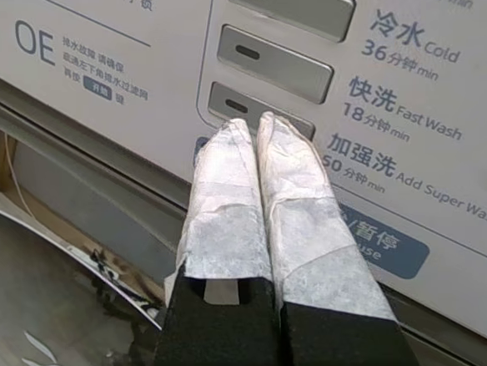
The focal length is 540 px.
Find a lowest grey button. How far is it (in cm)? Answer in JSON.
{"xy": [279, 65], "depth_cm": 12.6}
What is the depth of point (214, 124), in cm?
14.6
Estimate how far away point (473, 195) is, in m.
0.12
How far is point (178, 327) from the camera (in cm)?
7.5
